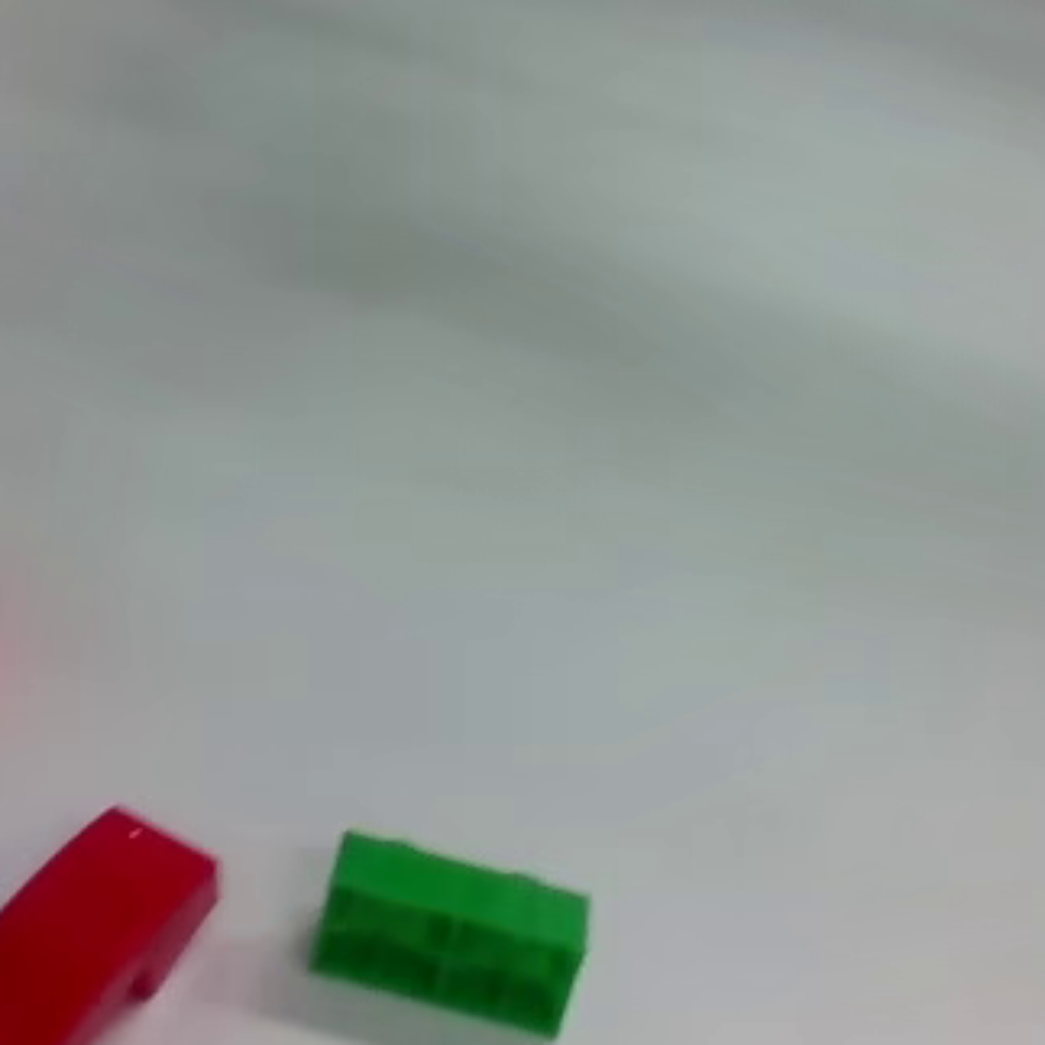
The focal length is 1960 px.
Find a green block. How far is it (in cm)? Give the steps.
Location: (435, 930)
Edges: (329, 898), (578, 967)
Apparent size = √((578 - 329)² + (967 - 898)²) = 258 px
Actual size ≈ 3.0 cm
Distance = focal length × actual size / apparent size = 1960 × 3.0 / 258 = 22.8 cm
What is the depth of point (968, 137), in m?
0.532
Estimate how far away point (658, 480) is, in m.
0.352
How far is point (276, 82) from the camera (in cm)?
47.0
